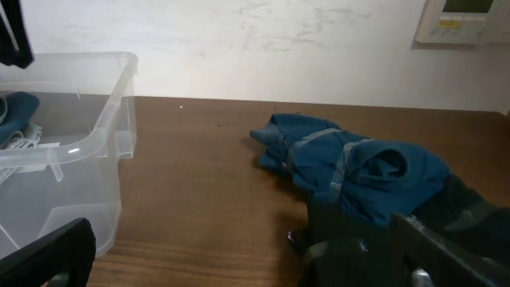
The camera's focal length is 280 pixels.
sideways move needed to align with the container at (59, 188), in inches? -> 5.2 to the left
In the direction the gripper is pointing, how far off is the container, in inches? Leave out the unit. -> 4.2
